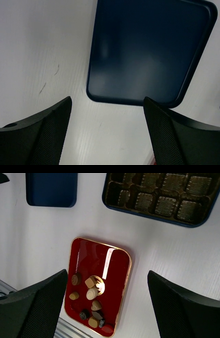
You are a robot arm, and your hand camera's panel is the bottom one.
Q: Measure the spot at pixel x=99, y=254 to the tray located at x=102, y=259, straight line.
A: 1.3 centimeters.
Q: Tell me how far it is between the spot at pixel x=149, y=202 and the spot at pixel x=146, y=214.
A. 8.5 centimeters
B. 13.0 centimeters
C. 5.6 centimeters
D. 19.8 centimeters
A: C
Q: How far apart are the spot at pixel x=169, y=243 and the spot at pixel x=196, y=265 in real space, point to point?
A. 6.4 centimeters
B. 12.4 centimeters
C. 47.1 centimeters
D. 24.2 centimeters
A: A
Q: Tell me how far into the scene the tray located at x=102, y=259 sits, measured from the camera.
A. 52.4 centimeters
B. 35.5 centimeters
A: B
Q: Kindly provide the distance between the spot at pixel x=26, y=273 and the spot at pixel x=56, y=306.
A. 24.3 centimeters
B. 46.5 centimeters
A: B
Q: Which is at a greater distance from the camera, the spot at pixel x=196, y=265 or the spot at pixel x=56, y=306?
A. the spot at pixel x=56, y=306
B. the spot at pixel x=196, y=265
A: B
